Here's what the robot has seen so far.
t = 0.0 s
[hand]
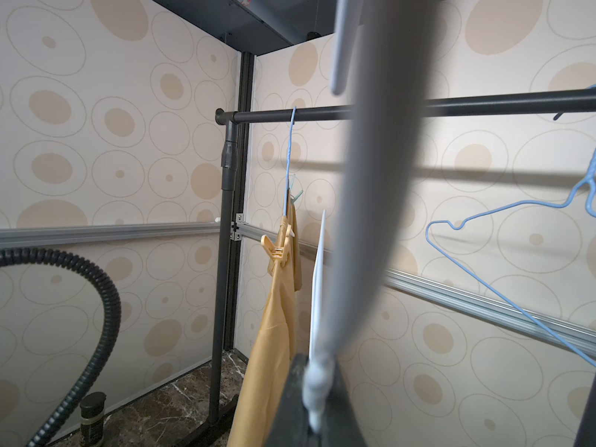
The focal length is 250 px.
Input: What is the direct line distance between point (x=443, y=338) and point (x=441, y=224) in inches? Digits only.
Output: 8.6
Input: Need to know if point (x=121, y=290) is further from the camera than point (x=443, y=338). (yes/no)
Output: Yes.
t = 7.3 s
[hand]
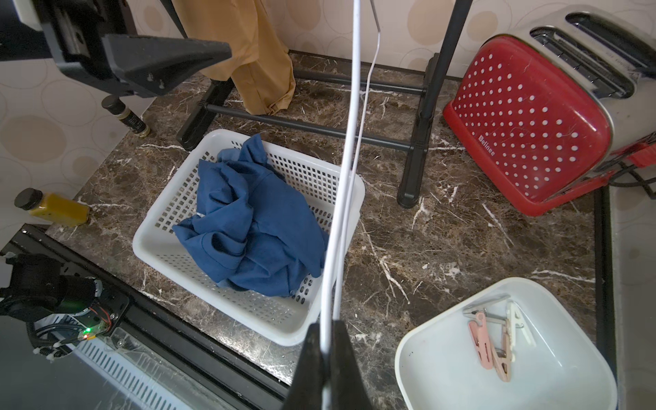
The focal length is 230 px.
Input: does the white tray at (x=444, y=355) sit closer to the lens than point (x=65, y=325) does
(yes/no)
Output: Yes.
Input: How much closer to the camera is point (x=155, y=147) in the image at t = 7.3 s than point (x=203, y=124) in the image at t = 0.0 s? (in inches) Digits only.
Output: 5.3
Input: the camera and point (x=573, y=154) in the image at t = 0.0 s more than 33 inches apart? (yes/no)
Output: No.
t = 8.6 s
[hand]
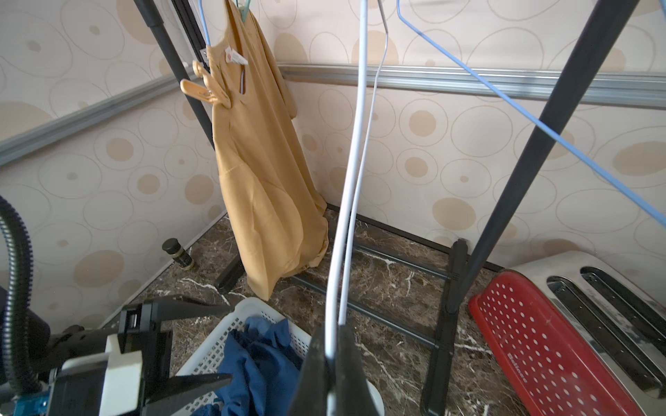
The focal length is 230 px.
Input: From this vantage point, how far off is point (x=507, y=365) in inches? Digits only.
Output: 17.4
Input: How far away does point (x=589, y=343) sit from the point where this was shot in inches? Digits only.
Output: 12.4
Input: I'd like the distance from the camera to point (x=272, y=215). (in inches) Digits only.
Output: 13.0
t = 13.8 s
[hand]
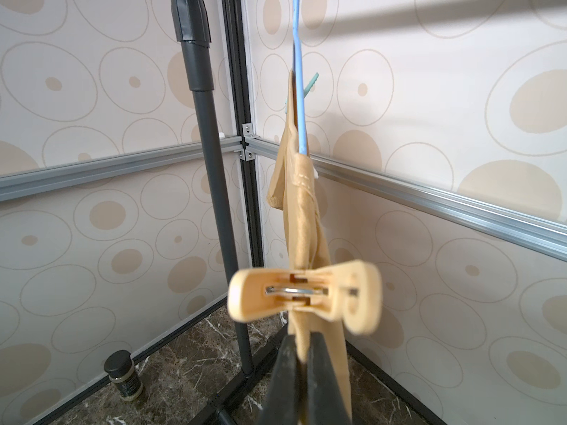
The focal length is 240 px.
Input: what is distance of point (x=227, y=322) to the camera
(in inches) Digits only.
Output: 26.1
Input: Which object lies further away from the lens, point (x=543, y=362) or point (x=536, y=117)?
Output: point (x=543, y=362)
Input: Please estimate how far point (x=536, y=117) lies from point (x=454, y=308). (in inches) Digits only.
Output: 11.4
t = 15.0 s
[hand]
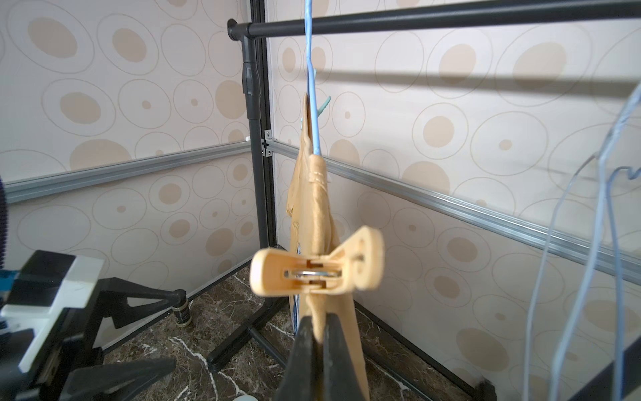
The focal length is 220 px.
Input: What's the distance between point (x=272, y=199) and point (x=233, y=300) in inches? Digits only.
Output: 14.5
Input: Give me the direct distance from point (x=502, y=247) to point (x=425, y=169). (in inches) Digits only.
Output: 8.1
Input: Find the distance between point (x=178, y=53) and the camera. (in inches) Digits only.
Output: 21.7
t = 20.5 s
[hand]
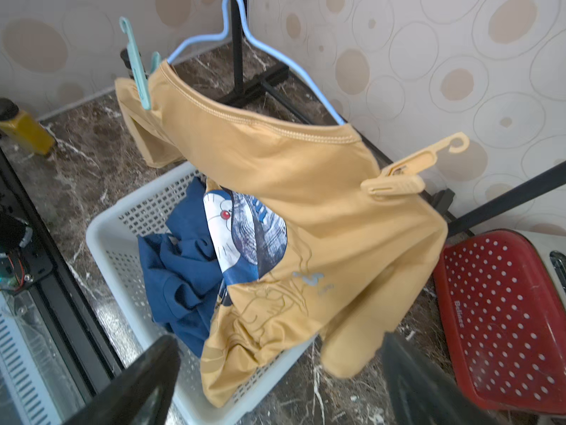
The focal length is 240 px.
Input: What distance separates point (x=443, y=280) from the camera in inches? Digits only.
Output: 19.6
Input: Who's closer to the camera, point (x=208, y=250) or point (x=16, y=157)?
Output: point (x=208, y=250)
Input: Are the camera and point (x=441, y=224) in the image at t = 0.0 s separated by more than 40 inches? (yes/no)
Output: No.
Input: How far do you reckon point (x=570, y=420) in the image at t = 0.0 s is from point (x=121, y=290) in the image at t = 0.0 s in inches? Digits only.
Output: 37.5
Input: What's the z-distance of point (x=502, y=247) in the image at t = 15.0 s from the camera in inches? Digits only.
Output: 17.6
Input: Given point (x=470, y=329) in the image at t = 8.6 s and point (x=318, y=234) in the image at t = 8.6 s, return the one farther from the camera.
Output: point (x=318, y=234) in the image at t = 8.6 s
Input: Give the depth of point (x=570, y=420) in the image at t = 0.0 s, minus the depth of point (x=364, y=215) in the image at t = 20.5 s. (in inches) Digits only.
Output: 6.4
